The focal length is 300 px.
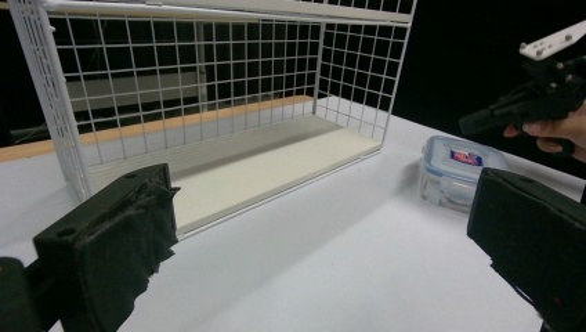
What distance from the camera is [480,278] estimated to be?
10.40 inches

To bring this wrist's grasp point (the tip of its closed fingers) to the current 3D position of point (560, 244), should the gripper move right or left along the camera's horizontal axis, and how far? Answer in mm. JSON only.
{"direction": "right", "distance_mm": 49}

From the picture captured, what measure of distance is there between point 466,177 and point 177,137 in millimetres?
370

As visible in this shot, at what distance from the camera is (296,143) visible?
1.472 feet

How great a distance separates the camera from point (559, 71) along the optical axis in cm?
35.5

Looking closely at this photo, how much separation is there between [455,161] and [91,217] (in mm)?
378

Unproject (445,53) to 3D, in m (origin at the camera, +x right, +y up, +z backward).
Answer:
(0.366, 0.271, -0.716)

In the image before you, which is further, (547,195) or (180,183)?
(180,183)

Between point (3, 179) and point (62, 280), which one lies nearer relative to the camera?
point (62, 280)

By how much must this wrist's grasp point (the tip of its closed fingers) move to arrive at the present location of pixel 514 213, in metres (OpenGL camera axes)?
(0.047, -0.005, 0.037)

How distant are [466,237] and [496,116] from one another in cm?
19.4

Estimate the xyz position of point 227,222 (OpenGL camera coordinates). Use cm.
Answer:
(-6.7, -5.6, -30.4)

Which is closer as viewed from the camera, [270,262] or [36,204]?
[270,262]

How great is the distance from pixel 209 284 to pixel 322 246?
10.7 centimetres

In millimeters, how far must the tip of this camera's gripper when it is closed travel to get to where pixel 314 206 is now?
229

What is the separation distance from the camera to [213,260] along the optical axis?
258 millimetres

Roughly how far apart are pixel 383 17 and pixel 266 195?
0.26m

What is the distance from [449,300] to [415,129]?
413 mm

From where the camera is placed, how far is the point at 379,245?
0.29 m

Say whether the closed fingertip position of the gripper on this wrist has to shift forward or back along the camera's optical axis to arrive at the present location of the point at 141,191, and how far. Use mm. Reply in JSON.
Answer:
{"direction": "back", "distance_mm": 36}

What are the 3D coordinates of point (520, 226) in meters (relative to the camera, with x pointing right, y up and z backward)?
(0.057, -0.015, -0.075)

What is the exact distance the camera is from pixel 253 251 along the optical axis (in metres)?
0.27

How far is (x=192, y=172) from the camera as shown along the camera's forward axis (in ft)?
1.16

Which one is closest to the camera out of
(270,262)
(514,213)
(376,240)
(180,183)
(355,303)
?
(514,213)

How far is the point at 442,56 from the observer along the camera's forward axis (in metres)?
0.72

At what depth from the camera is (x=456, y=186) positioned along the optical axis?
331mm

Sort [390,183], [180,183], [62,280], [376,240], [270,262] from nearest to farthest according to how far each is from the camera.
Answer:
1. [62,280]
2. [270,262]
3. [376,240]
4. [180,183]
5. [390,183]
